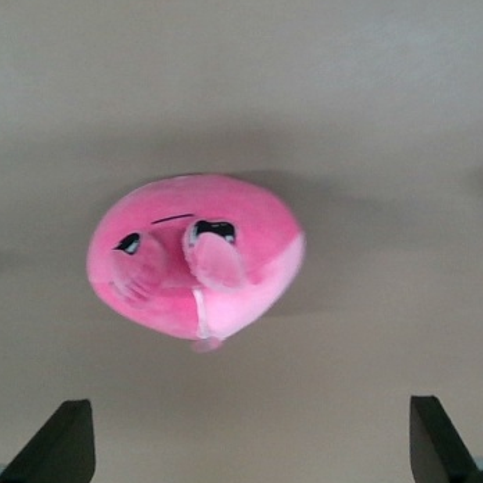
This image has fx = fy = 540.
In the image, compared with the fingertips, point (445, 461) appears lower.
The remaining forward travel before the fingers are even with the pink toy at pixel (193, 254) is 21.2 cm.
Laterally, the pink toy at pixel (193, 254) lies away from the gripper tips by 5.3 cm left.
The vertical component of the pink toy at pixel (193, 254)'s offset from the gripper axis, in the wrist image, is 0.6 cm up.
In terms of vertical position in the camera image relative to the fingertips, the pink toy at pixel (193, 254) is further up.
